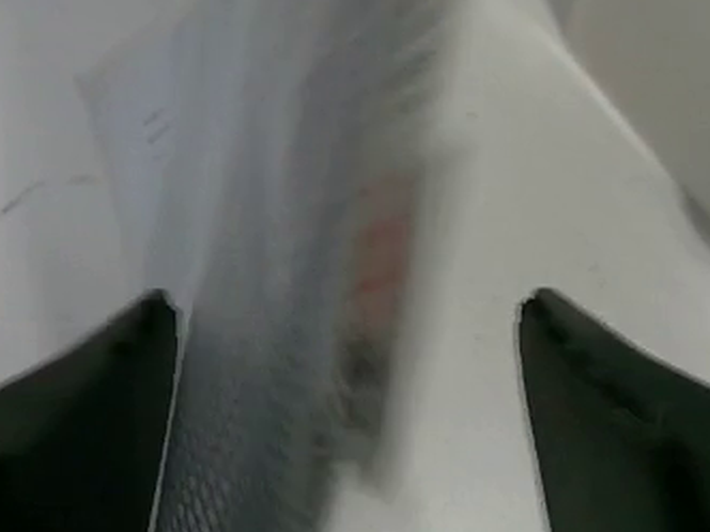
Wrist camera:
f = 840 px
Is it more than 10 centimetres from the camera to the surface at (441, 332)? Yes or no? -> Yes
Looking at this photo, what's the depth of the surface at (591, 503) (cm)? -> Around 10.8 centimetres
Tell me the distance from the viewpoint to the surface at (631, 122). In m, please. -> Around 0.375 metres
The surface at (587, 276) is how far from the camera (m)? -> Around 0.359 metres
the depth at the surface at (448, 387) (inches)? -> Around 13.6 inches
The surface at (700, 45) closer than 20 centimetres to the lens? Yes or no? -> No
